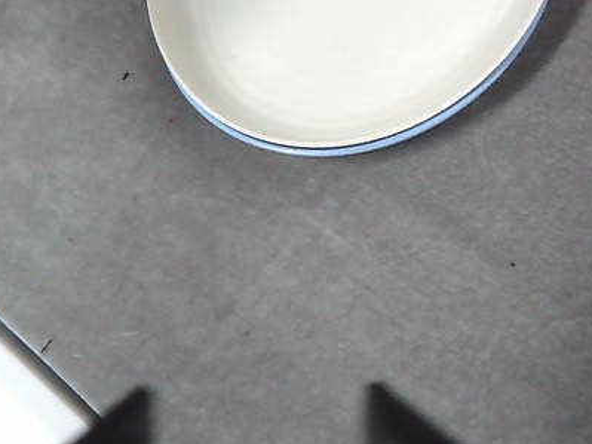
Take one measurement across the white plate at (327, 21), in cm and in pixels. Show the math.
Real span ≈ 18.7 cm
Edge pixels: (152, 23), (534, 23)
Span in the image = 534 − 152 = 382 px
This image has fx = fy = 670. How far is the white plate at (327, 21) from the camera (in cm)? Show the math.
Distance = focal length × real span / span in the image = 670 × 18.7 / 382 = 32.8 cm
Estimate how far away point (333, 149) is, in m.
0.313
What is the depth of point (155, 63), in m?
0.380
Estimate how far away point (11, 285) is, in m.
0.377
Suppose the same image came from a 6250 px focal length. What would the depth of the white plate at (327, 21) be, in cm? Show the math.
Distance = focal length × real span / span in the image = 6250 × 18.7 / 382 = 306.0 cm
